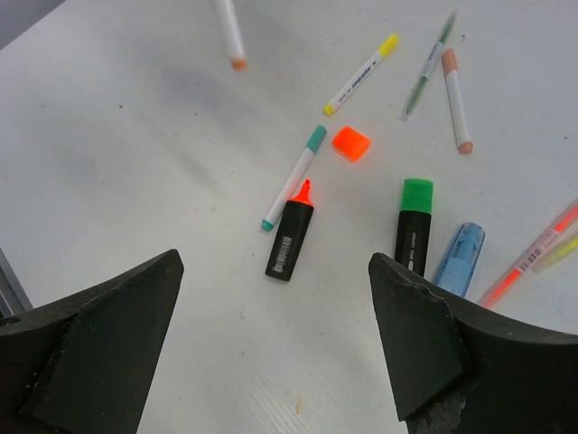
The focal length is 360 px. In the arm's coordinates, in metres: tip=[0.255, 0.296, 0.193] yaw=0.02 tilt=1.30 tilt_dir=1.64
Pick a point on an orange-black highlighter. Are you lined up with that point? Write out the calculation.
Orange-black highlighter: pixel (298, 212)
Going straight down, the gripper lands at: (317, 320)
Gap right in the image ≈ -0.013 m
Gap up in the image ≈ 0.095 m
Image right, in the arm's axes = (cos(yaw), sin(yaw)) = (cos(0.02), sin(0.02)) = (1.000, 0.020)
Image up, in the arm's axes = (-sin(yaw), cos(yaw)) = (-0.020, 1.000)
Move = gap right × image right + gap up × image up = -0.013 × (1.000, 0.020) + 0.095 × (-0.020, 1.000) = (-0.015, 0.095) m
New position = tip + move = (0.255, 0.296) + (-0.015, 0.095) = (0.240, 0.391) m
Length of the move = √((-0.015)² + 0.095²) = 0.096 m
Lined up (within 0.02 m)? 0.096 ≥ 0.02, so no
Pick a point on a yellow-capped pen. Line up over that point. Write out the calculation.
Yellow-capped pen: pixel (382, 53)
Going straight down, the gripper lands at: (317, 320)
Gap right in the image ≈ 0.081 m
Gap up in the image ≈ 0.283 m
Image right, in the arm's axes = (cos(yaw), sin(yaw)) = (cos(0.02), sin(0.02)) = (1.000, 0.020)
Image up, in the arm's axes = (-sin(yaw), cos(yaw)) = (-0.020, 1.000)
Move = gap right × image right + gap up × image up = 0.081 × (1.000, 0.020) + 0.283 × (-0.020, 1.000) = (0.075, 0.285) m
New position = tip + move = (0.255, 0.296) + (0.075, 0.285) = (0.330, 0.581) m
Length of the move = √(0.075² + 0.285²) = 0.295 m
Lined up before moving (within 0.02 m)? 0.295 ≥ 0.02, so no
